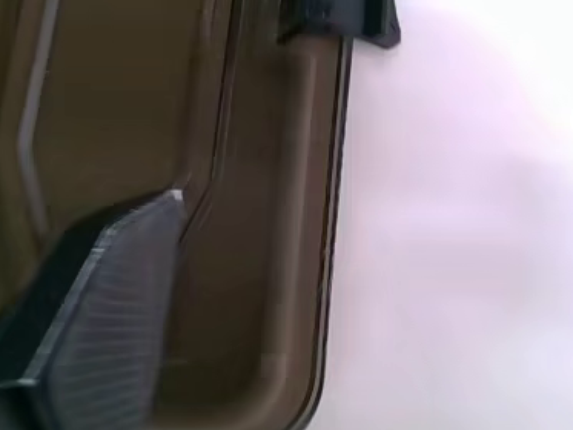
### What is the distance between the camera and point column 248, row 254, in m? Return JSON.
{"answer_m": 0.128}

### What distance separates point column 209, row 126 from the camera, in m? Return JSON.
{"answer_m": 0.130}

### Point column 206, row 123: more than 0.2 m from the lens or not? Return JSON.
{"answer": false}

